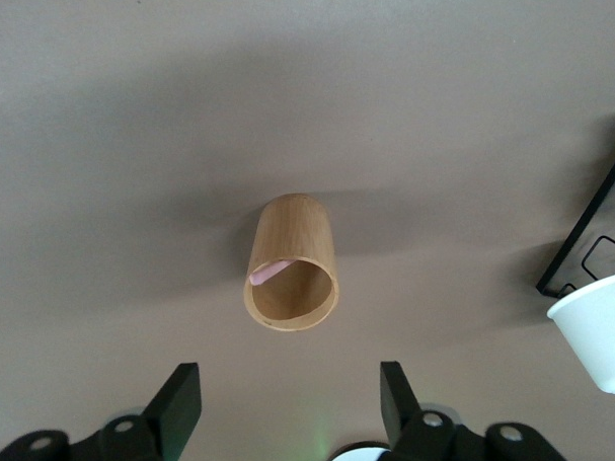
How far away from the viewer does the spot at 163,309 sit? [centimeters] Round it.
Answer:
50 cm.
Who's closer to the camera, the spot at 104,374 or the spot at 276,453?
Answer:
The spot at 104,374.
distance camera the spot at 70,139
[centimeters] Round it.
Answer:
39 cm.
Could you figure out which of the spot at 292,272 and the spot at 104,451 is farther away?
Answer:
The spot at 292,272.
Depth estimate for the spot at 586,76, please. [centimeters] Round it.
Answer:
36 cm.
